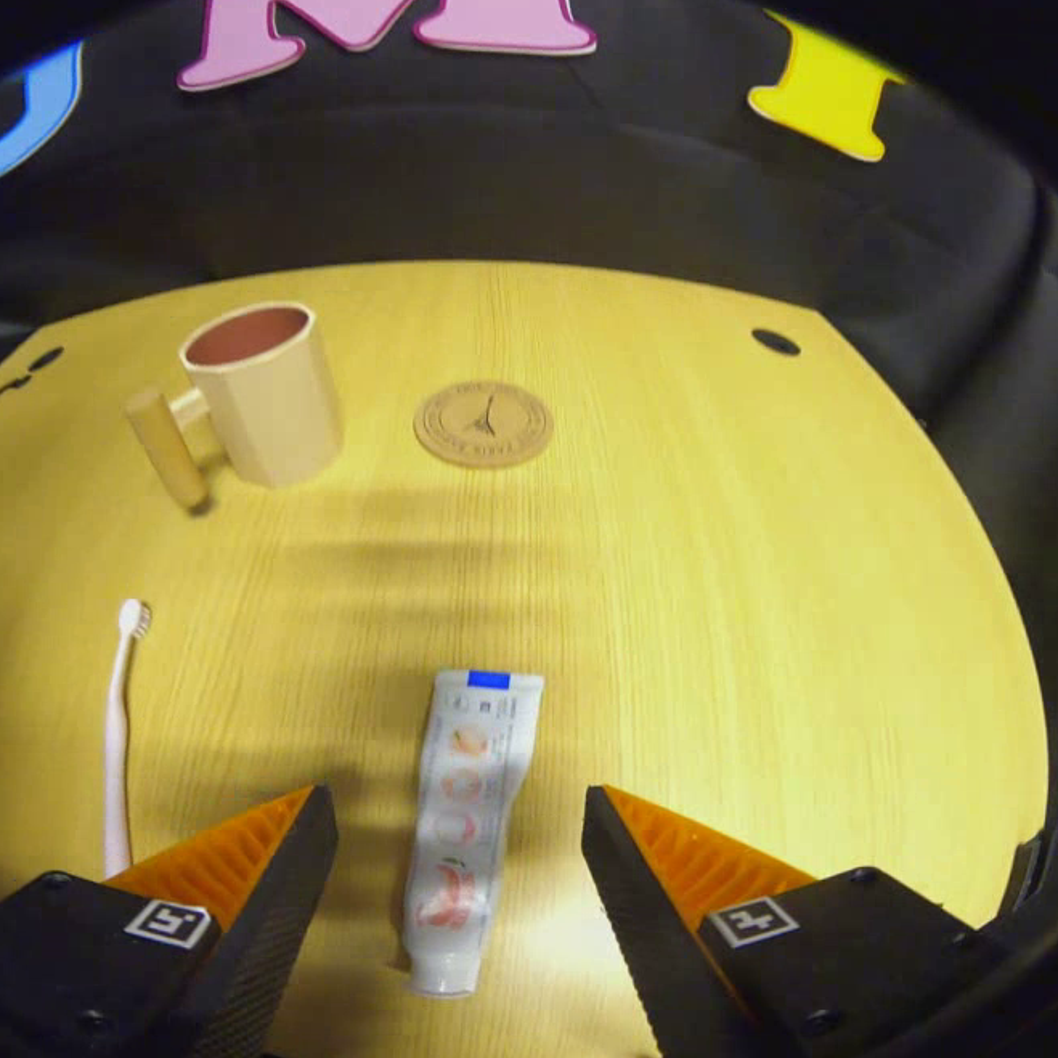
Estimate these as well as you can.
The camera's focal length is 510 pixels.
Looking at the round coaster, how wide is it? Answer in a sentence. The span of the round coaster from edge to edge is 9.6 cm.
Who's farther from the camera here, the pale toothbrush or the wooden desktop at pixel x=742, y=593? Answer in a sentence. Between the wooden desktop and the pale toothbrush, the one that lies farther from the camera is the wooden desktop.
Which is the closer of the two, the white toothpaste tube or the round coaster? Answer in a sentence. Looking at the white toothpaste tube and the round coaster, the camera sits closer to the white toothpaste tube.
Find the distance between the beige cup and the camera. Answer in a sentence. Looking through the camera, the beige cup is about 25.3 cm away.
